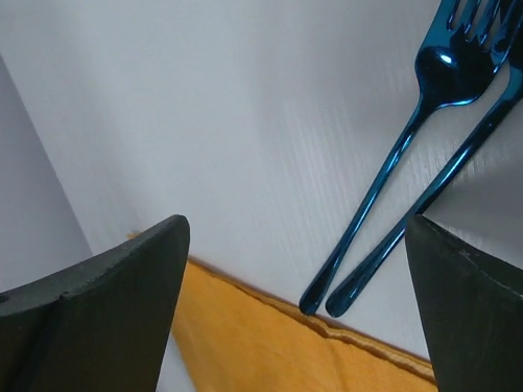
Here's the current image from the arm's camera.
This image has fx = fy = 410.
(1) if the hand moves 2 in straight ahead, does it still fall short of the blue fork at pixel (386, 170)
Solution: No.
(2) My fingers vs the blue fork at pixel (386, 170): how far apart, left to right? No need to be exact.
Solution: 0.03 m right.
